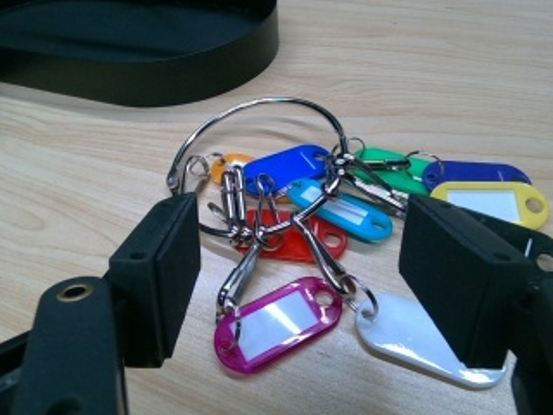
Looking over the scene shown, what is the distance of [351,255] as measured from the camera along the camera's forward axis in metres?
0.152

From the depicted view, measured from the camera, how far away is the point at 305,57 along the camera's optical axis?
0.859 ft

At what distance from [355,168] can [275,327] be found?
77mm

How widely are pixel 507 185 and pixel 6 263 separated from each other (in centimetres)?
21.6

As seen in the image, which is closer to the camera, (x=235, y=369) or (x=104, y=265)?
(x=235, y=369)

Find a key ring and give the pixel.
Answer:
(311, 208)

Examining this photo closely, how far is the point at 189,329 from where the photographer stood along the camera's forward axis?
5.28 inches

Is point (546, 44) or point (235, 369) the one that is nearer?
point (235, 369)

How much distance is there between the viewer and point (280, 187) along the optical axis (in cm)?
16.6

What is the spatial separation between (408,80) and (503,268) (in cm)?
19.6

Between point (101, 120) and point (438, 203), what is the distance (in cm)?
20.3

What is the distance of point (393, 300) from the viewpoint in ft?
0.437

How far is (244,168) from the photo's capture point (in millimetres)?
174

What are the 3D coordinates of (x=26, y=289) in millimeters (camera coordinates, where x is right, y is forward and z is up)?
(-100, 148, -33)

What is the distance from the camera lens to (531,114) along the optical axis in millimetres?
207

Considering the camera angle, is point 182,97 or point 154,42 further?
point 154,42

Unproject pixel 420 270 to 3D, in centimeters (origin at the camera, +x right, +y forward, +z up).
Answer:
(3.5, 9.2, -1.5)

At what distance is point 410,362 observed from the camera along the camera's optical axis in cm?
12.1
